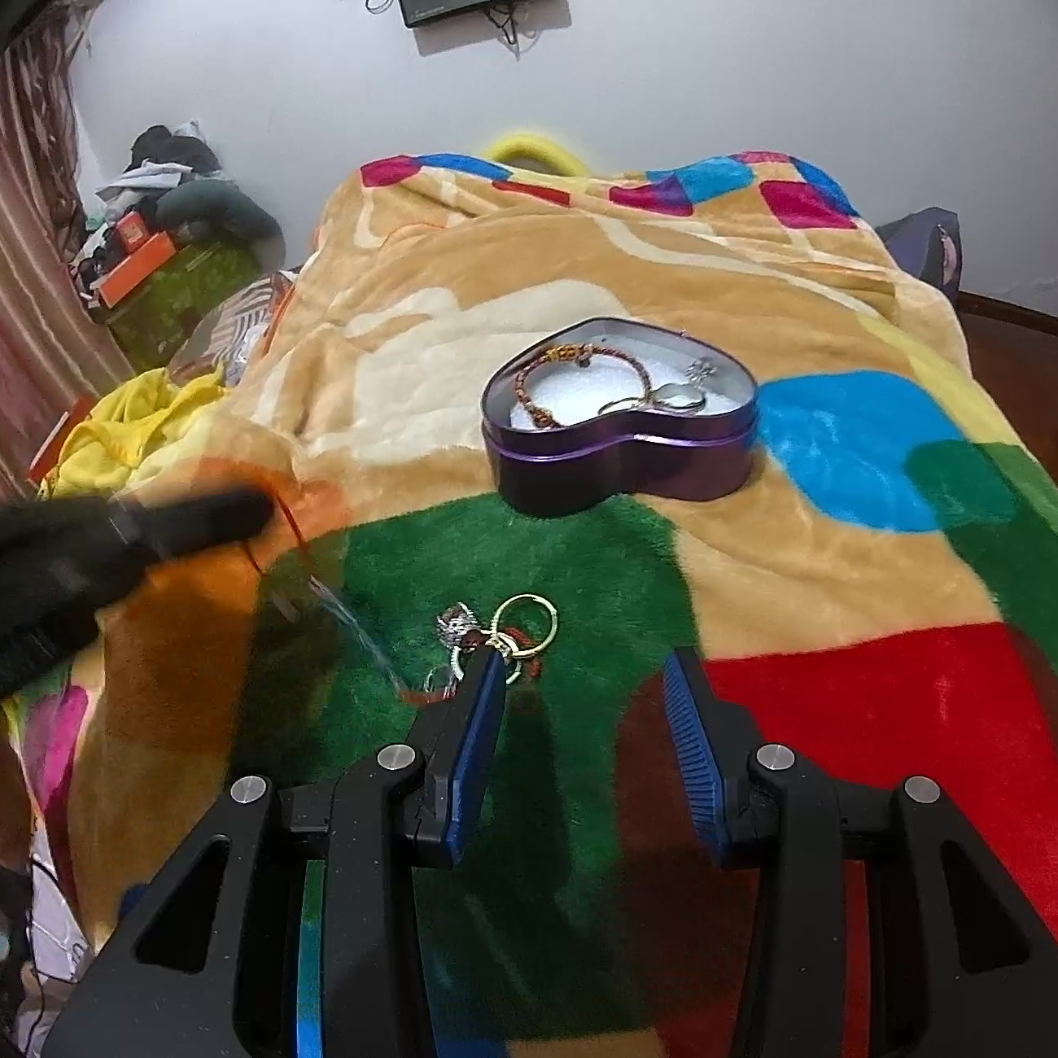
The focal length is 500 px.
breadth of the heart-shaped purple box seen at (555, 472) ... 0.095 m.
farther object (the blanket seen at (903, 601) | the heart-shaped purple box seen at (555, 472)) ... The heart-shaped purple box.
Euclidean the blanket seen at (903, 601)–the heart-shaped purple box seen at (555, 472) ... 0.119 m.
